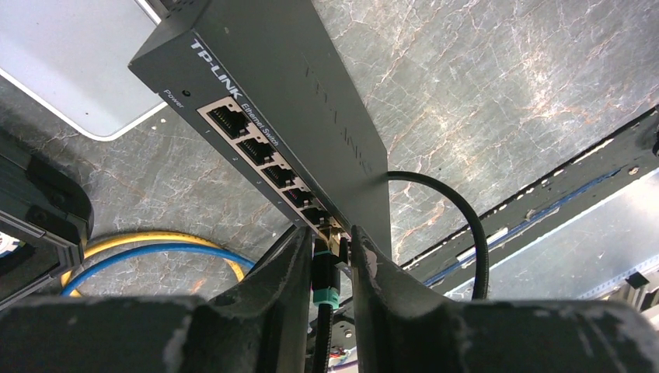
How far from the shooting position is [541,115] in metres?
0.29

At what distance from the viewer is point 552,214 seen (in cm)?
41.0

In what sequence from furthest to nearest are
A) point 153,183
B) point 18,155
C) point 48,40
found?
point 153,183 > point 18,155 > point 48,40

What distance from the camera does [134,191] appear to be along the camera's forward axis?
224mm

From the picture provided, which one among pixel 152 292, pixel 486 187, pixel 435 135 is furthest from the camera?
pixel 486 187

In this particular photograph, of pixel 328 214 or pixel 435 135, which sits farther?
pixel 435 135

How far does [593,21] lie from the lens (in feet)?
0.79

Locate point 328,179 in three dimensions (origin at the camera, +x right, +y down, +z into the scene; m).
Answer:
(-0.003, -0.003, 0.139)

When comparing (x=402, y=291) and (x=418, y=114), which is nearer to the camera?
(x=402, y=291)

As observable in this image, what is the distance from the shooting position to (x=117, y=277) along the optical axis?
0.27m

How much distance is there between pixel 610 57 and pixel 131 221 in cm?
39.2

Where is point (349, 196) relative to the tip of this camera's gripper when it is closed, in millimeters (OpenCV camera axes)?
(9, -14, 8)

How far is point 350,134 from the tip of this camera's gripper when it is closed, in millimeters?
57

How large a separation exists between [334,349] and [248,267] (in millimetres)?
243

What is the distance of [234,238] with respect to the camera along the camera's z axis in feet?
0.92

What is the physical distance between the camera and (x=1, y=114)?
0.17 m

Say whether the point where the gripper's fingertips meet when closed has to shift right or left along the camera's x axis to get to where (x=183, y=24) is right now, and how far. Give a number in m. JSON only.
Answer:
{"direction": "left", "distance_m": 0.037}

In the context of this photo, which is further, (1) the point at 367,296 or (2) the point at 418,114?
(2) the point at 418,114

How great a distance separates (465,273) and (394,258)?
13.4cm

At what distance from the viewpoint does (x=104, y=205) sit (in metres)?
0.22

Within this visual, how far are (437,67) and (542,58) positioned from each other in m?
0.09

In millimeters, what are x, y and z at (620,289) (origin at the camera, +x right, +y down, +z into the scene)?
(611, 218, 711)

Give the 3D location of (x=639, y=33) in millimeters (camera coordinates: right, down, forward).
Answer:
(239, -121, 262)

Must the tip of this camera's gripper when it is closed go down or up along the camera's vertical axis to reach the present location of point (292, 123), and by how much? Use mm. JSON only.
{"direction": "up", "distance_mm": 41}

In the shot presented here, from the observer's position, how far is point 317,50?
0.525 ft

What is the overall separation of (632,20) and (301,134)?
0.947 feet

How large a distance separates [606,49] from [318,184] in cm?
28.0
